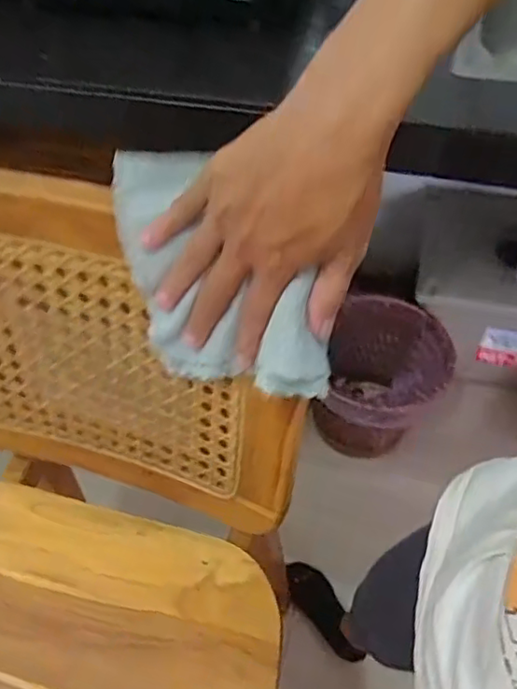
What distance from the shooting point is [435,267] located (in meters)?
1.517

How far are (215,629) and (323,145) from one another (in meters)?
0.467

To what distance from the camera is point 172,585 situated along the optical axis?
0.589 m

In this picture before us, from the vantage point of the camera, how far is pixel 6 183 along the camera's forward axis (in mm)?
376

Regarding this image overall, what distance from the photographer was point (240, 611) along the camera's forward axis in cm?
56.9

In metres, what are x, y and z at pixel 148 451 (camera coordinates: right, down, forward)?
(-0.089, 0.087, 0.479)

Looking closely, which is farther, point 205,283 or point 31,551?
point 31,551

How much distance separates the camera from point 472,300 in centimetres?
121.9

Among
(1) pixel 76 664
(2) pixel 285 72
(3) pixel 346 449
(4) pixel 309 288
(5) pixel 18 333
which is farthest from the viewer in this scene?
(3) pixel 346 449

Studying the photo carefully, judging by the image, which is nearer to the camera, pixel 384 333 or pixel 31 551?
pixel 31 551

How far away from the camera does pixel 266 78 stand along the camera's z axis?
2.814ft

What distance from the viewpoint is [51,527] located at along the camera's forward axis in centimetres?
62.4

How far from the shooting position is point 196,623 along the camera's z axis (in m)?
0.565

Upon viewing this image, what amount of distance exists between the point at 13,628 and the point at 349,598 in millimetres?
806

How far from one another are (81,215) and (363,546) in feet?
3.481

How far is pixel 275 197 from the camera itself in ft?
0.926

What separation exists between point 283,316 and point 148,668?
1.302 feet

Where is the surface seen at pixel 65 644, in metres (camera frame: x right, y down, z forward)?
(-0.184, 0.287, 0.549)

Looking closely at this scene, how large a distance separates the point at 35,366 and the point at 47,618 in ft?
0.913

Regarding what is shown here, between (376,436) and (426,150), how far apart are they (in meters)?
0.725

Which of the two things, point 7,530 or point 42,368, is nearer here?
point 42,368

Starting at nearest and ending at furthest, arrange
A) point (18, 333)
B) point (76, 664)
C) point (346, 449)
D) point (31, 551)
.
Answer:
1. point (18, 333)
2. point (76, 664)
3. point (31, 551)
4. point (346, 449)

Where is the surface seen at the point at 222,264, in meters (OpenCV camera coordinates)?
(-0.020, -0.042, 0.322)
